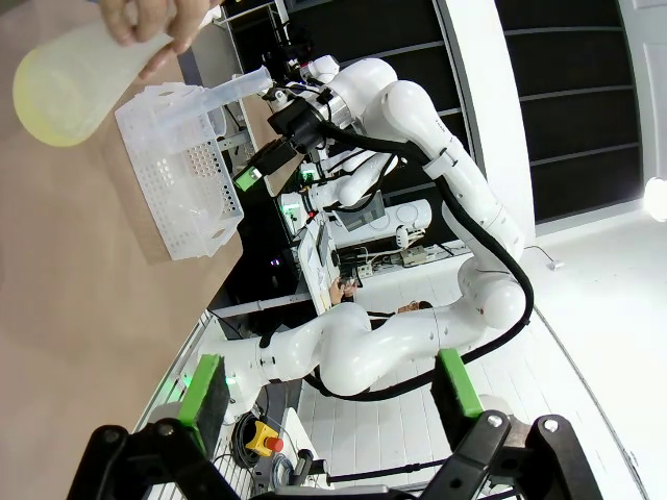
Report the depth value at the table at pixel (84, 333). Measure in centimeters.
36.1 centimeters

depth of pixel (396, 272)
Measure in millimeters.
4753 millimeters

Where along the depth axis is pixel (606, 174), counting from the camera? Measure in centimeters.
426.0 centimeters

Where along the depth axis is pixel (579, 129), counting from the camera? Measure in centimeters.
399.9 centimeters

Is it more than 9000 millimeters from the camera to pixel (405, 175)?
no

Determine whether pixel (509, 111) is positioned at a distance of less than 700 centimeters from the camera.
yes

